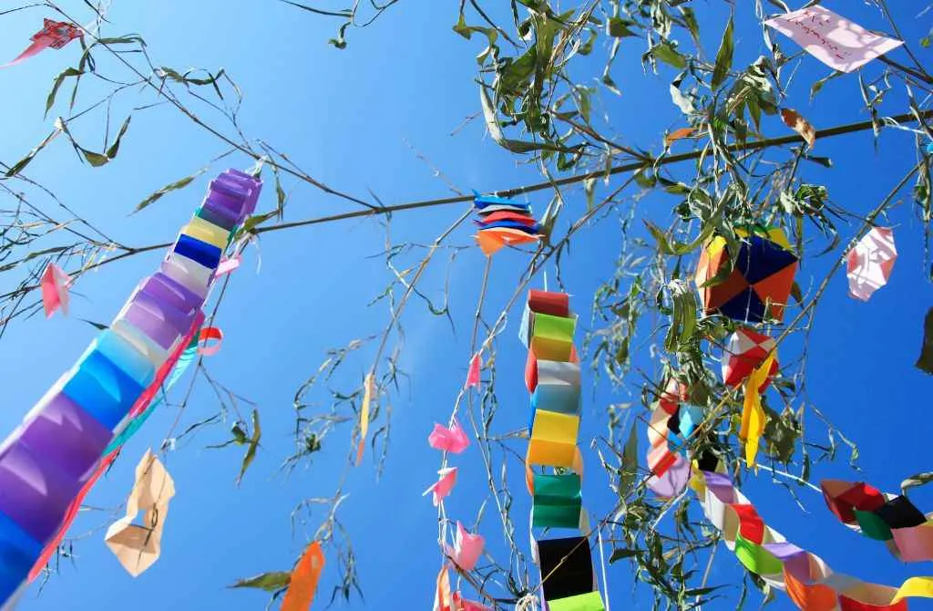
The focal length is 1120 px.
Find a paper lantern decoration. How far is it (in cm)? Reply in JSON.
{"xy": [747, 276], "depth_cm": 148.2}
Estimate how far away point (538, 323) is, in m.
1.432
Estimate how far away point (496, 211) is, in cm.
149.7
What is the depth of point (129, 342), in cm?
131.7
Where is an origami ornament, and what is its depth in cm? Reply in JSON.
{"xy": [832, 37], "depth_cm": 117.5}
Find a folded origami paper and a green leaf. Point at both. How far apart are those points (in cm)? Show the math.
Folded origami paper: pixel (153, 521), depth ~ 139.1 cm
Green leaf: pixel (723, 57), depth ~ 120.2 cm
Offset across the image ~ 85.5 cm
Depth offset = 139.1 - 120.2 = 18.9 cm
Straight-line distance = sqrt(offset across the image**2 + depth offset**2) = sqrt(85.5**2 + 18.9**2) = 87.6 cm
